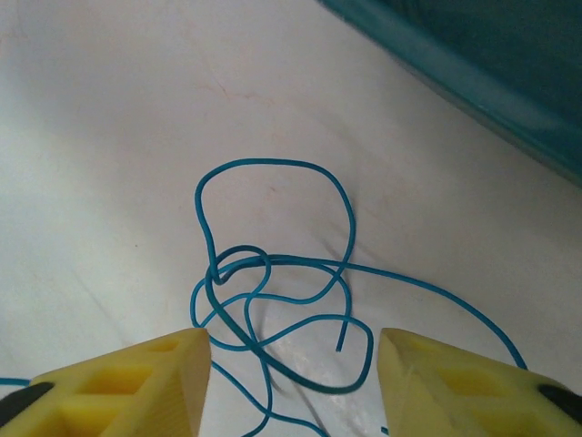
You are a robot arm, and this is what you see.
Let me know the depth of the smaller teal bin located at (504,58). (Unit: centimeters) Answer in a sentence.
That's 11.0cm.

Must the jaws be moved left so they line up with the smaller teal bin? Yes or no?
No

Looking at this wrist-camera photo, should the end effector go up or down to be pointed right at the smaller teal bin? Tell me briefly.
Up, in the camera frame.

